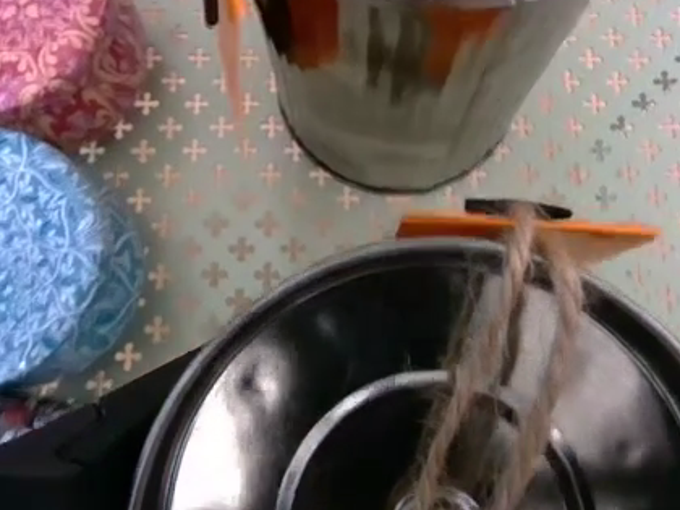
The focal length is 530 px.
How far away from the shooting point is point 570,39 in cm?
17.7

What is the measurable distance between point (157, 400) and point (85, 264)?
0.06m

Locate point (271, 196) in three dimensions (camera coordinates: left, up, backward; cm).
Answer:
(2.1, 1.8, -16.5)

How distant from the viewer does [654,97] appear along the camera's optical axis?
0.564ft

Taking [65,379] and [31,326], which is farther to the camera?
[65,379]

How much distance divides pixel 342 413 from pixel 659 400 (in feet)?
0.13

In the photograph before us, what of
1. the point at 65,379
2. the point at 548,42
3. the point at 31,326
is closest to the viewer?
the point at 548,42

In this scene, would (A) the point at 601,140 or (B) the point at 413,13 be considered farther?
(A) the point at 601,140

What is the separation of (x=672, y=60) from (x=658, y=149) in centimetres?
3.4

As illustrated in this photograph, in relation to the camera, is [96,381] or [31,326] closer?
[31,326]

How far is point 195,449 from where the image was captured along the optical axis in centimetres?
6.3

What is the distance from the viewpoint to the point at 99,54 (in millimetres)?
139

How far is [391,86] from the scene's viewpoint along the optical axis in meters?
0.10

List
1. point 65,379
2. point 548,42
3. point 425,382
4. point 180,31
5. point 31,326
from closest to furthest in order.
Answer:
point 425,382 < point 548,42 < point 31,326 < point 65,379 < point 180,31

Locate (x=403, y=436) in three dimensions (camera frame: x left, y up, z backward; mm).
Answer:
(-8, -22, -64)

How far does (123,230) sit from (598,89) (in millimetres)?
154

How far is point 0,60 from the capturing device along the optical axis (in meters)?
0.13

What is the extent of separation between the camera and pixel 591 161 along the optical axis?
0.546 feet

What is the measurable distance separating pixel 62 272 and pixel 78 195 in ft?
0.06

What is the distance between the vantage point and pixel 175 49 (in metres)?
0.18

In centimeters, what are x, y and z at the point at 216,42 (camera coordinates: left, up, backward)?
(4.1, 7.0, -17.8)

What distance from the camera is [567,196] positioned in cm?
16.4

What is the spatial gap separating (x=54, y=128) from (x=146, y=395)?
0.10 m
